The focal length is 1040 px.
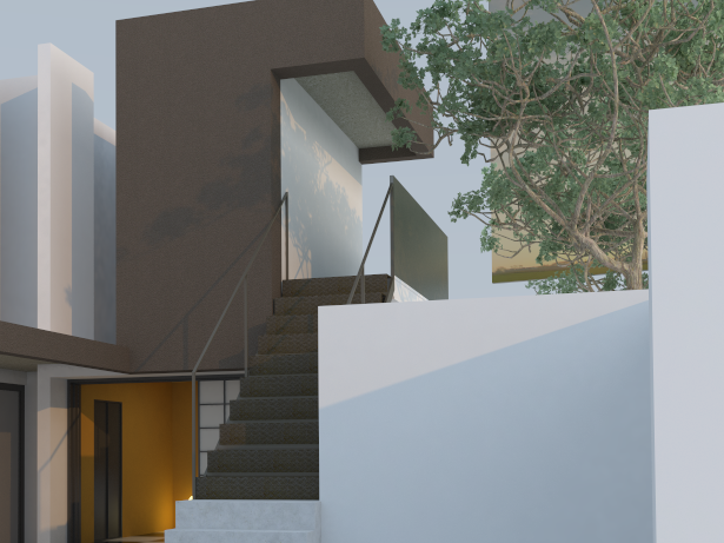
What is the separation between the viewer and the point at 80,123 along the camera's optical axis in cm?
1254

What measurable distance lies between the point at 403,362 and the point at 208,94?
4469 millimetres

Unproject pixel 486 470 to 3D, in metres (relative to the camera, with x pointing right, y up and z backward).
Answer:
(0.92, -1.46, -7.58)

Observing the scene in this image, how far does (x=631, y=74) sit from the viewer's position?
9845 mm

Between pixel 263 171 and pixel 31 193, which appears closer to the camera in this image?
pixel 263 171

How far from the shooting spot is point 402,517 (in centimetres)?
768

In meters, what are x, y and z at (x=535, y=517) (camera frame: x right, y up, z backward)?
(1.26, -1.78, -7.44)

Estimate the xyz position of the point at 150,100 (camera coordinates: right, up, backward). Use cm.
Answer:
(-224, 178, -1124)

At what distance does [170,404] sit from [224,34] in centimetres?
544

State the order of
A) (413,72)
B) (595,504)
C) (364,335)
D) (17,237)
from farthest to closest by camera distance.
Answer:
(17,237) → (413,72) → (364,335) → (595,504)

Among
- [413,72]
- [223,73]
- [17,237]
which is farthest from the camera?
[17,237]

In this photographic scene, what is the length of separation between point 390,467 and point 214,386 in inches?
159

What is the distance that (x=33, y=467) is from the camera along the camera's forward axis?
12.2 meters

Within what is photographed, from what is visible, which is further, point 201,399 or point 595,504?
point 201,399

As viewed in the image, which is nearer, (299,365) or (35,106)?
(299,365)

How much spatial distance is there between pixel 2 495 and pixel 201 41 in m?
5.57

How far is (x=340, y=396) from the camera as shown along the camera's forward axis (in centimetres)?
796

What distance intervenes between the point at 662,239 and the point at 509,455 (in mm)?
4210

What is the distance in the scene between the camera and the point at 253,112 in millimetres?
10906

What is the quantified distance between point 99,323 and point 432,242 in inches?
188

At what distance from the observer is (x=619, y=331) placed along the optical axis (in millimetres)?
7516

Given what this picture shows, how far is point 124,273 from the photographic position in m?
11.0

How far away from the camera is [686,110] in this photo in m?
3.66
